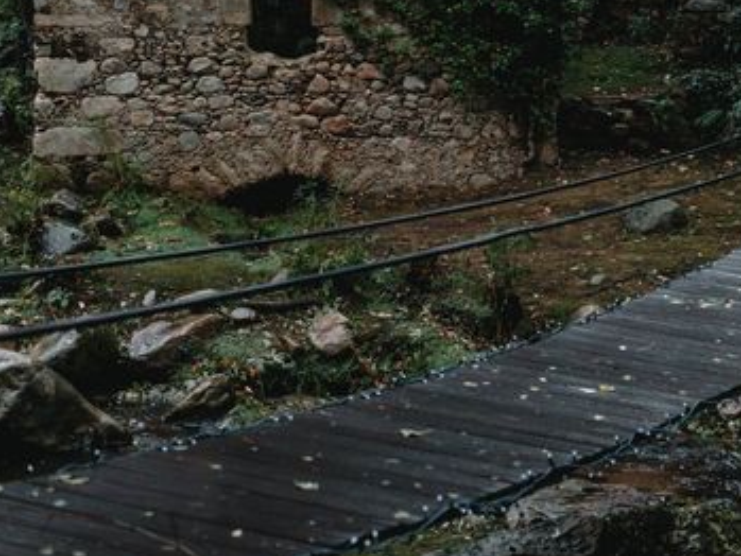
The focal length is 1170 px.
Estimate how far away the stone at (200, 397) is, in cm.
551.2
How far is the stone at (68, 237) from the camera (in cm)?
716.4
